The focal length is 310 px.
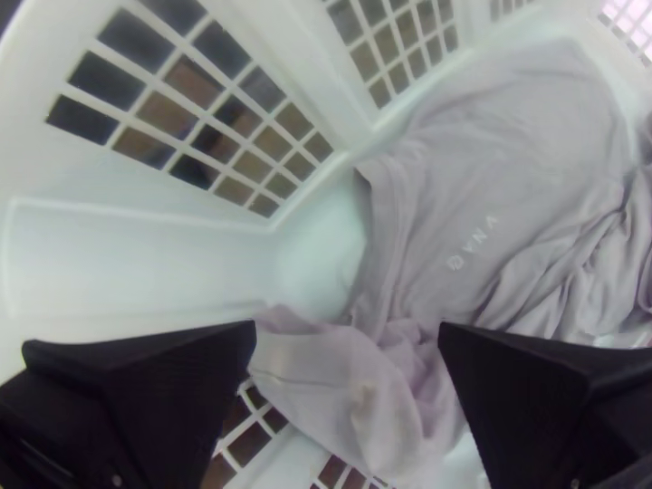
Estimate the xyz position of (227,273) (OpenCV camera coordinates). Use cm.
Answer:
(-7.2, 2.1, 22.0)

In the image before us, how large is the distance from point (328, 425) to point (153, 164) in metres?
0.176

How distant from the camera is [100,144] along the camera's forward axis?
11.2 centimetres

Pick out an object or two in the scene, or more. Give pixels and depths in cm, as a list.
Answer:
- grey t-shirt (522, 172): 22.6 cm

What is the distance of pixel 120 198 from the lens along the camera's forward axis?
142 mm

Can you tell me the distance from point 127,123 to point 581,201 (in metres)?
0.321

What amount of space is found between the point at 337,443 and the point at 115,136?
206 mm

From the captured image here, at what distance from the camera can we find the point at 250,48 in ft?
0.435

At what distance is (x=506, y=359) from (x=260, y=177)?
18.9 cm

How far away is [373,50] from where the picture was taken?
182mm

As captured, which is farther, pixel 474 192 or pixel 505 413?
pixel 474 192

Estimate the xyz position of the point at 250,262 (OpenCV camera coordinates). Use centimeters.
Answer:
(-6.0, 1.4, 24.1)

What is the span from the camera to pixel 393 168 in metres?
0.252

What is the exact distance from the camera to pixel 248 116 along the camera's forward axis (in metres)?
0.167

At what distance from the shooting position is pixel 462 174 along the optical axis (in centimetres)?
24.2

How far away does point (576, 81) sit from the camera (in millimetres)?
202

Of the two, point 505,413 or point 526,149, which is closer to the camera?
point 505,413

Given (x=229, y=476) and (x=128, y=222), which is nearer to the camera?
(x=229, y=476)
